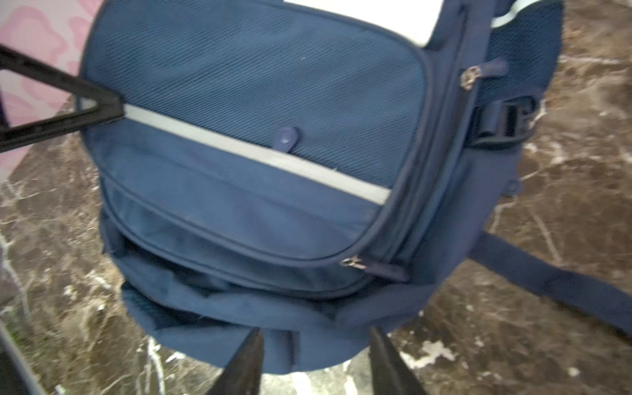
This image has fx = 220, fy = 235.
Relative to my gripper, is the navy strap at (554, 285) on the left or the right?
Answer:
right
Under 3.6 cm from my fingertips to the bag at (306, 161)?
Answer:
No
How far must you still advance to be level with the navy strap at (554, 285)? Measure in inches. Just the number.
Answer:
2.0
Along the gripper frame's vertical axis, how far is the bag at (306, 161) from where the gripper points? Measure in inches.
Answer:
up 1.8
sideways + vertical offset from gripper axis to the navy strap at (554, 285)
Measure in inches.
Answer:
right 6.8, down 1.4
